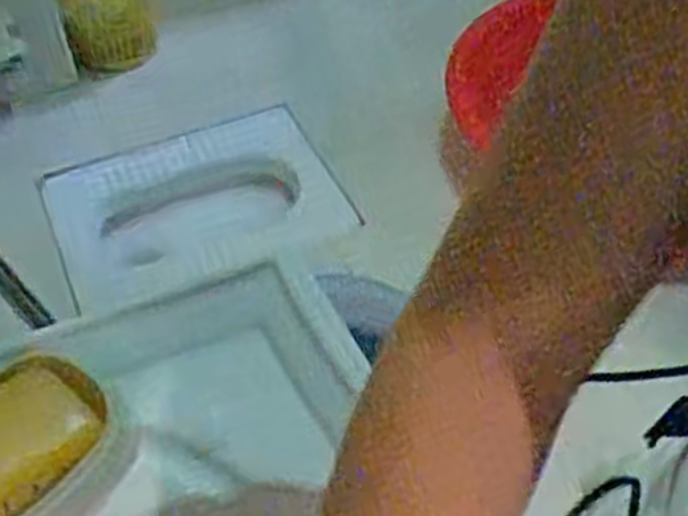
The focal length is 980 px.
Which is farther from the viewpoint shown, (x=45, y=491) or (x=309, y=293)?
(x=309, y=293)

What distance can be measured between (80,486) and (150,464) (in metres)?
0.038

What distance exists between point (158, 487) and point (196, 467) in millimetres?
23

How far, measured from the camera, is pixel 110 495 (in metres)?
0.526

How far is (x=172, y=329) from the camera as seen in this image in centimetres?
59.7

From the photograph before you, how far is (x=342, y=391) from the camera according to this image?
0.590 m

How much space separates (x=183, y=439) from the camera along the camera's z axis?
0.554m

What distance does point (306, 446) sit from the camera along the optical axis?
553 millimetres

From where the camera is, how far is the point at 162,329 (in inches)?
23.46

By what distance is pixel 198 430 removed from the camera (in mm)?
560

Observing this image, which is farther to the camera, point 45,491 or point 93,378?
point 93,378

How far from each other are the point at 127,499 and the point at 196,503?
0.036 metres

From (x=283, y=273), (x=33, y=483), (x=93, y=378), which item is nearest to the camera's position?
(x=33, y=483)

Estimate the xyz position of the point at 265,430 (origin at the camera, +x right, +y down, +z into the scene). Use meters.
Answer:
(-0.045, 0.098, 0.562)

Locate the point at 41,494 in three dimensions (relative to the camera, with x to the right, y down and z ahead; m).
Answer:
(-0.158, 0.123, 0.519)

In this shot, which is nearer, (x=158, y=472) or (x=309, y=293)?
(x=158, y=472)

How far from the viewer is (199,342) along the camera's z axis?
598 mm

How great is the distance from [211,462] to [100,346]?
100 millimetres

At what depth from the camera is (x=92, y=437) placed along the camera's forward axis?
1.765 ft

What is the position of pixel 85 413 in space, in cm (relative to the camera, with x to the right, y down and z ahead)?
(-14.1, 8.5, 54.2)

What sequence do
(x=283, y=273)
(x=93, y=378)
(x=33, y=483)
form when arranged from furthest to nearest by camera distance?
1. (x=283, y=273)
2. (x=93, y=378)
3. (x=33, y=483)

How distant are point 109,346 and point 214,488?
11.0 centimetres

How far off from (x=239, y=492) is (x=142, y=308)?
0.130 metres
